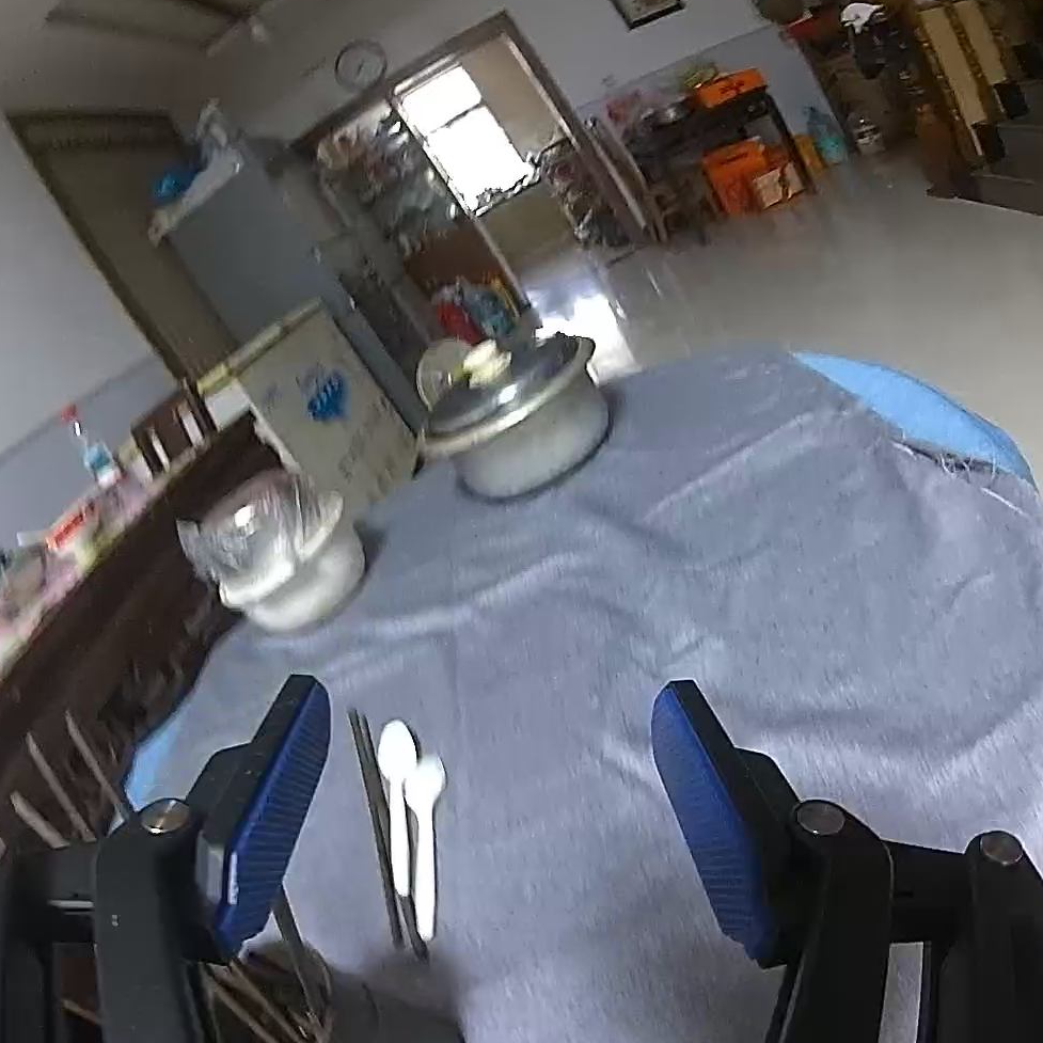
Q1. To look directly at the grey cloth at [876, 612], should a person sharing the camera's viewpoint turn right or left?
A1. right

Q2. Does moving the grey cloth at [876, 612] to the image centre require increasing its x-coordinate?
A2. no

